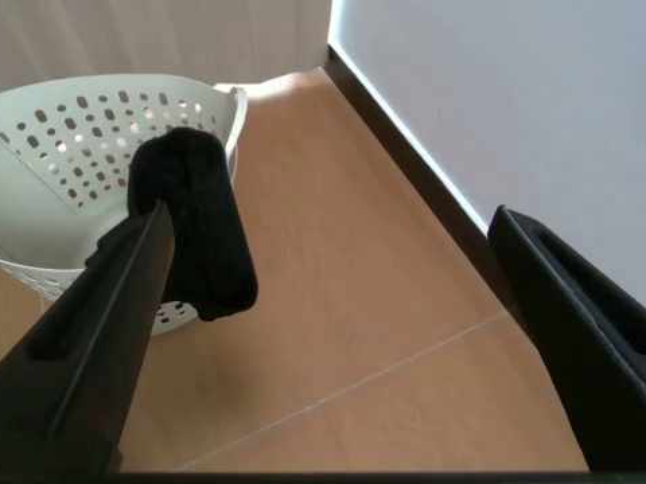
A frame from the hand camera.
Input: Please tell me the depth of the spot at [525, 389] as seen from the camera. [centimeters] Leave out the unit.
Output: 80.1
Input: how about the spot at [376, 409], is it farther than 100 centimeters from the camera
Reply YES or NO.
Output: NO
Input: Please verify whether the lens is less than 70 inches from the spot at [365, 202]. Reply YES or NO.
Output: YES
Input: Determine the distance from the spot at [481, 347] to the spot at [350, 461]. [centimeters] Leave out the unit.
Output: 32.7
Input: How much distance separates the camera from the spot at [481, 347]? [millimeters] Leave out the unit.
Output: 839
